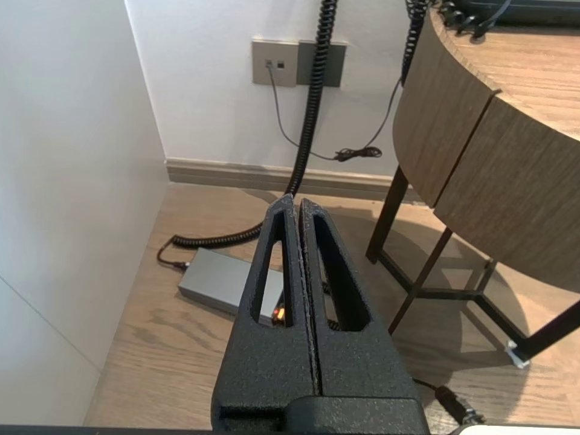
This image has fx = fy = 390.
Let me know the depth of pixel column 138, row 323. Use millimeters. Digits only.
754
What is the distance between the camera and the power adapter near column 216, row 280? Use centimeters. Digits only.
76.4
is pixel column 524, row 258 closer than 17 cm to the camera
nope
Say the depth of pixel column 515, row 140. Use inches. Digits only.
12.8
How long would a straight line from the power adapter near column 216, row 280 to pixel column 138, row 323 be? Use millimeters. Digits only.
179
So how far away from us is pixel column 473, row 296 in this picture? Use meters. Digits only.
0.797
